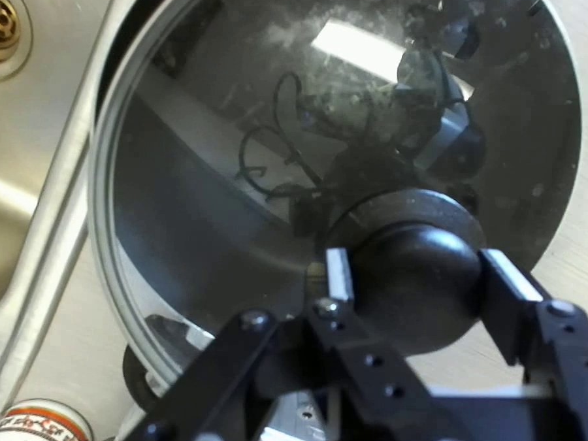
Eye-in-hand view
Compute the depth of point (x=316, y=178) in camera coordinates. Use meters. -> Approximately 0.202 m.
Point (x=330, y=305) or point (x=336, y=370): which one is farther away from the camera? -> Point (x=330, y=305).
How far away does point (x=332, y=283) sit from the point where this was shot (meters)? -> Approximately 0.142 m.
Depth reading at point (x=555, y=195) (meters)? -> Approximately 0.214 m.
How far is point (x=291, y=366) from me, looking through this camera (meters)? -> Approximately 0.115 m.
